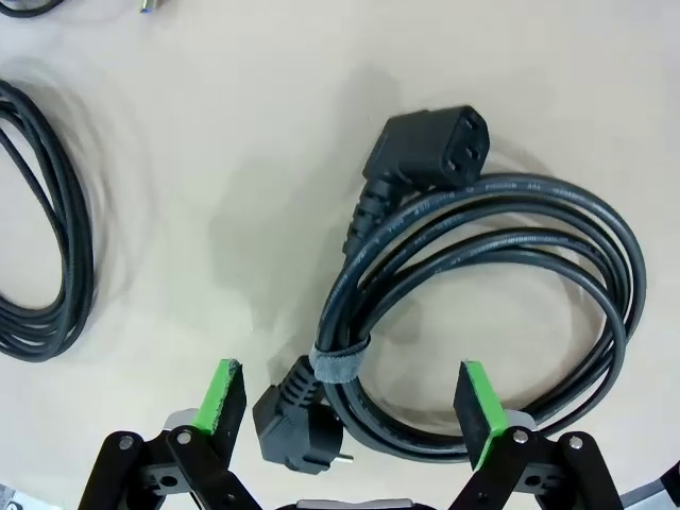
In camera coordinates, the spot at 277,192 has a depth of 14 cm.
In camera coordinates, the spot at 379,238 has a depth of 12 cm.
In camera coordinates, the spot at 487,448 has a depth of 9 cm.
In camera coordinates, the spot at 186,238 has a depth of 15 cm.
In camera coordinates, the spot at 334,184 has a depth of 14 cm.
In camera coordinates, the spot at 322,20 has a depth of 11 cm.
